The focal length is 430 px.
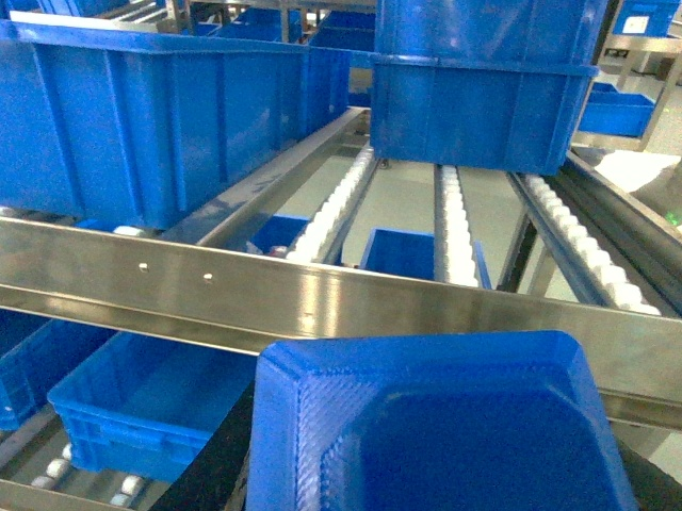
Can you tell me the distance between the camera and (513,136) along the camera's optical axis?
0.701m

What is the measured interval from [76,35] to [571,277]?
0.508m

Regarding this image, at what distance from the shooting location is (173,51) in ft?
1.177

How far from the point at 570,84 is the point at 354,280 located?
0.543 m

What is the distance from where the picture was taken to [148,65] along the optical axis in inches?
13.67

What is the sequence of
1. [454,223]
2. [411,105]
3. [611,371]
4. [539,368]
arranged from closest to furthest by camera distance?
[539,368], [611,371], [454,223], [411,105]

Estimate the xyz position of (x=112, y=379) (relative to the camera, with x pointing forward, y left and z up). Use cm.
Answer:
(82.6, 45.5, -21.9)

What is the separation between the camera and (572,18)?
61.5 cm

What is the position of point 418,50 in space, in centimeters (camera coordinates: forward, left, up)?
(67.5, -10.9, 34.1)

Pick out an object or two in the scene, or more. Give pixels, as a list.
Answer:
- empty blue bin (140,394)

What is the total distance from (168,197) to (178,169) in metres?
0.028

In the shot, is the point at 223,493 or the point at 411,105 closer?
the point at 223,493

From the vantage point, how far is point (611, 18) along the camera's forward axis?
0.810m

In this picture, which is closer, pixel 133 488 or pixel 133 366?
pixel 133 488

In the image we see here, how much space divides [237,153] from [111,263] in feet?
0.755

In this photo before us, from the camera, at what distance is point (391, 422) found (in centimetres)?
6.6

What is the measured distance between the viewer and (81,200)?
0.414 meters

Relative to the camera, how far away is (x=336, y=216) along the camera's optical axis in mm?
508
